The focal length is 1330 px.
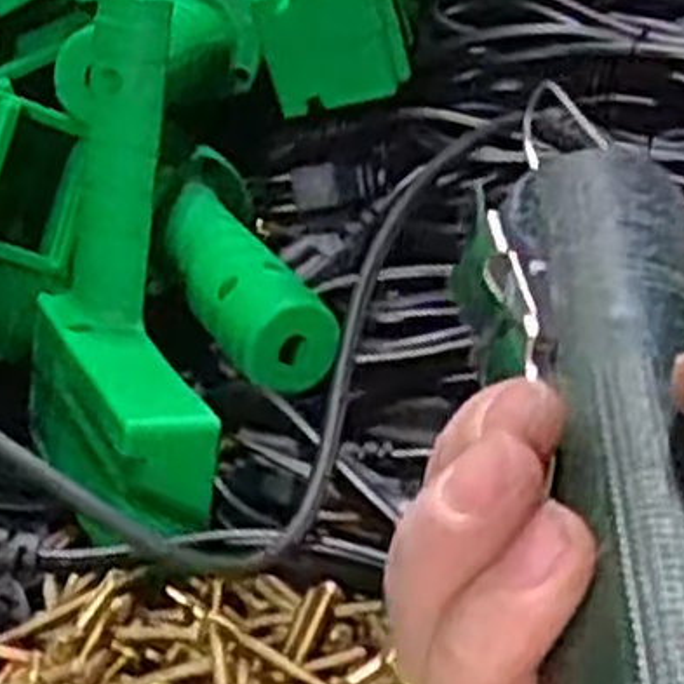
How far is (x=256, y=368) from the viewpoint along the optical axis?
41.4 cm

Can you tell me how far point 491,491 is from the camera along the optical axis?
0.679 feet

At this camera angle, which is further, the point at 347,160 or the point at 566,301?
the point at 347,160

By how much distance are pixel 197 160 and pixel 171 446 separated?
17.0 cm

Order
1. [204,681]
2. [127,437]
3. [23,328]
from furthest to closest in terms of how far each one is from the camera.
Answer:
1. [23,328]
2. [127,437]
3. [204,681]

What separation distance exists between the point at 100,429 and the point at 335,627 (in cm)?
7.9

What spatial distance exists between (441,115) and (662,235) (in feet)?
0.802

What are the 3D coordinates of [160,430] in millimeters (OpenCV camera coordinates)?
(-46, 22, 336)

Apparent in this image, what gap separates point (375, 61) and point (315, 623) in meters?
0.235

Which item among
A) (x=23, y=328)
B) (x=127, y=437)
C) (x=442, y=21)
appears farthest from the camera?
(x=442, y=21)

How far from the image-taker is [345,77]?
49.0 cm

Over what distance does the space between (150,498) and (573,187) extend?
135 mm

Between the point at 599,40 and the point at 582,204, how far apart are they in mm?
240

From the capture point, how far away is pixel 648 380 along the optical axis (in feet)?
0.772

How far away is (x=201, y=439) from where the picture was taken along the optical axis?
0.342 meters

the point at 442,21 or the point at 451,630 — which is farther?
the point at 442,21

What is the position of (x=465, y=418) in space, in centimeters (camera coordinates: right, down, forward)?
(2.1, 1.3, 23.6)

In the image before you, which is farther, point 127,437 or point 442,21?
point 442,21

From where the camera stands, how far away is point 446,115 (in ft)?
1.658

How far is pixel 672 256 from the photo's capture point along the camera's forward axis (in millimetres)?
267

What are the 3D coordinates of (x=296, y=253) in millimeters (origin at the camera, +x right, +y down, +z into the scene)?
(-16, -32, 480)

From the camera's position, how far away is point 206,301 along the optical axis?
42.7 centimetres

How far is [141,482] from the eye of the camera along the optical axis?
340 millimetres
